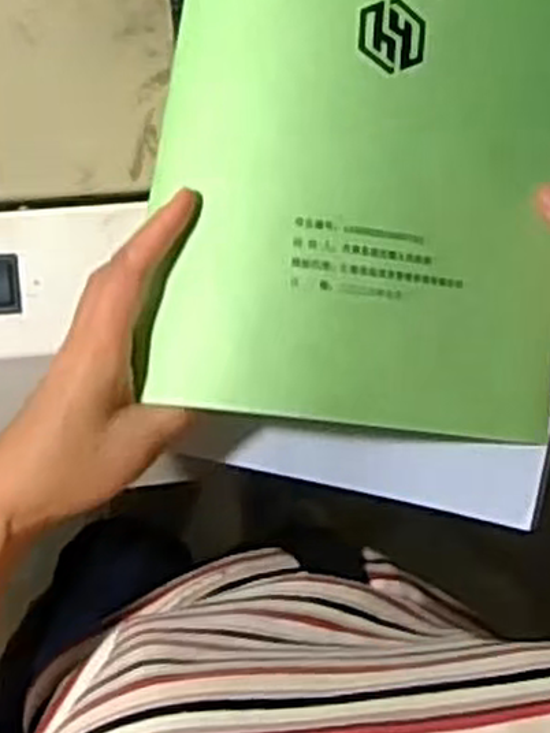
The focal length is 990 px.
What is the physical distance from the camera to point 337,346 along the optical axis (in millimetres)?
455

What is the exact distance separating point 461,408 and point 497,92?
15.8 cm

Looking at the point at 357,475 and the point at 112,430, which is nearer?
the point at 112,430

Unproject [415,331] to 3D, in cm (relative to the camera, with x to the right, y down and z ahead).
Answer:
(6.6, -1.7, 46.7)

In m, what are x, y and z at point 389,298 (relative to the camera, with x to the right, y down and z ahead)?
(0.054, -0.032, 0.462)

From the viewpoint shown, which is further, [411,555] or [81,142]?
[411,555]

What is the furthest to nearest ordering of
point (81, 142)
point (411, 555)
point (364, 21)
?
point (411, 555), point (81, 142), point (364, 21)

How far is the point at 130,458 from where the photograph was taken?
433 millimetres

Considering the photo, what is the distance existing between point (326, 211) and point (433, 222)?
5.6cm

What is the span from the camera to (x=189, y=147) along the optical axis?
18.33 inches

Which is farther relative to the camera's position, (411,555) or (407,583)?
(411,555)

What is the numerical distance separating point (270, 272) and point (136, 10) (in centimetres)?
18.1

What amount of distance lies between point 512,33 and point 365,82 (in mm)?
86

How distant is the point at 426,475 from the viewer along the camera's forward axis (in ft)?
1.620

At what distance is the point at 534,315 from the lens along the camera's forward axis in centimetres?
48.8

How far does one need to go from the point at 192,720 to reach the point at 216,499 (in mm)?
1068

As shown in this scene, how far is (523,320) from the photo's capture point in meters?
0.485

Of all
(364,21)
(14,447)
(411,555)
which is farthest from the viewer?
(411,555)

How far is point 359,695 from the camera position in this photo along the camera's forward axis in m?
0.303

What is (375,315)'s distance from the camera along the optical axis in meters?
0.460

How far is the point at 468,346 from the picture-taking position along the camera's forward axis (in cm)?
47.5

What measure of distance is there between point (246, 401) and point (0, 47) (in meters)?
0.237

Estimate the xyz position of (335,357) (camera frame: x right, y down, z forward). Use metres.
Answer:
(0.028, -0.004, 0.455)
